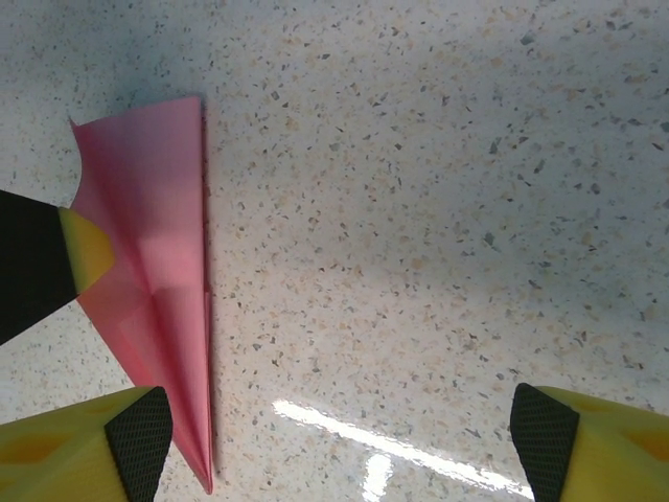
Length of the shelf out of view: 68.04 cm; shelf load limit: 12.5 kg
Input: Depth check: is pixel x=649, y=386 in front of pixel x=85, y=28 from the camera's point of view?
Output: Yes
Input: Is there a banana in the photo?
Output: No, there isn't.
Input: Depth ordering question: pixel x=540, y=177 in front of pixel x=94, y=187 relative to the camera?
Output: Yes
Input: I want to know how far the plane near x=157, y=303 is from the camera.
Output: About 21.4 cm.
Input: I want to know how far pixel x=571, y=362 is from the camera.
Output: Its depth is about 13.0 cm.
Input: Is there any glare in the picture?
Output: Yes, there is a bright streak of reflected light near the bottom of the picture.
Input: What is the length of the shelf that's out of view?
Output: The shelf is 68.04 cm long.
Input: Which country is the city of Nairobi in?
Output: Nairobi is in Kenya.
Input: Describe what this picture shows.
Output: A folded pink paper plane lies on a pale speckled surface, with yellow and black gripper parts at the edges of the view.
